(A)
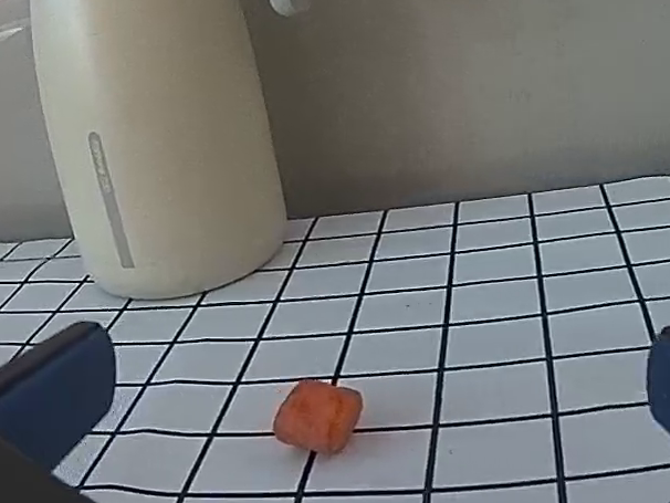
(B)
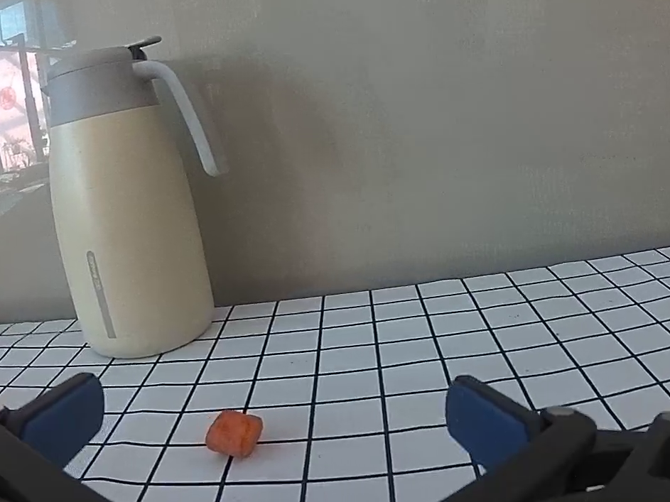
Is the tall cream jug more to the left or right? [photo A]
left
